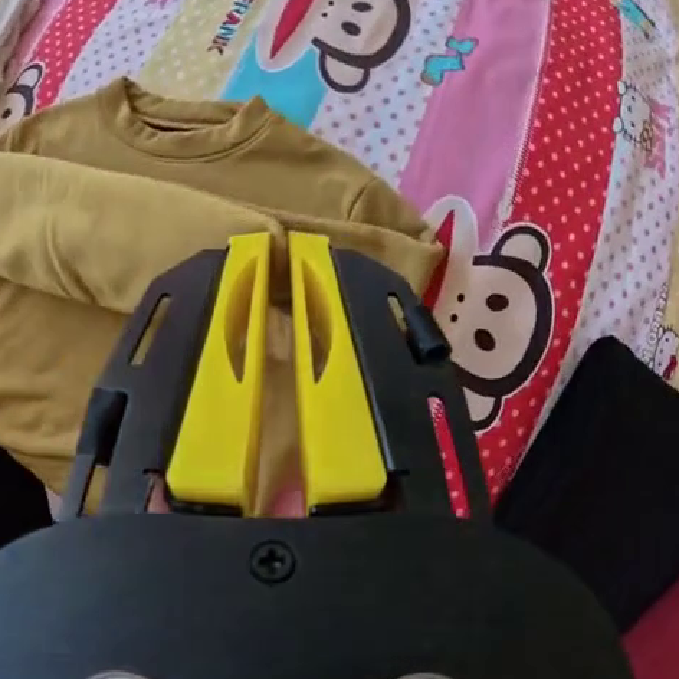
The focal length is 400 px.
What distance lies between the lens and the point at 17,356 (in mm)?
350

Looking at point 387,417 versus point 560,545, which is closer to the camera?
point 387,417

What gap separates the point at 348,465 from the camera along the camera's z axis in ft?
0.228

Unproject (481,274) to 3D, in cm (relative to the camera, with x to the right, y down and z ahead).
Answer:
(13.2, -5.6, 36.2)

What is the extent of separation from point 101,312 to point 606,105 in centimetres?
58.4

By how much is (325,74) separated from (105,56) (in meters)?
0.279

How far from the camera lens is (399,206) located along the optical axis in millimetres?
355

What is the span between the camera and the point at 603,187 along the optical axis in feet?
1.165

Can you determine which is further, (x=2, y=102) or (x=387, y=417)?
(x=2, y=102)

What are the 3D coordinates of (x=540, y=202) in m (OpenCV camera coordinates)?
(0.202, -0.124, 0.360)

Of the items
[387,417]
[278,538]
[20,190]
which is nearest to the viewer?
[278,538]

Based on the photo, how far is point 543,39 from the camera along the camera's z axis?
1.149 feet

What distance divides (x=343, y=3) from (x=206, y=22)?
164mm

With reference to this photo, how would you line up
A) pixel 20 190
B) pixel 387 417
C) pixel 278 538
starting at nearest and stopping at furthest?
pixel 278 538, pixel 387 417, pixel 20 190

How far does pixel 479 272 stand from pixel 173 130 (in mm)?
339

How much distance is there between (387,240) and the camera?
329 millimetres

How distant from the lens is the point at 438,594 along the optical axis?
5.1 cm

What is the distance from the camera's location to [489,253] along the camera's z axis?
36.2 cm

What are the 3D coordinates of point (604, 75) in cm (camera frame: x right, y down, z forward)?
(32.3, -27.5, 34.7)

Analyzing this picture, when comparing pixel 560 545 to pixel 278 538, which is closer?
pixel 278 538

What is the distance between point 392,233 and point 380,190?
0.166 ft

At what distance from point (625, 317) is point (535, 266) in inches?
4.52

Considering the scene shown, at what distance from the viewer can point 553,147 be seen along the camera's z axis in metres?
0.355
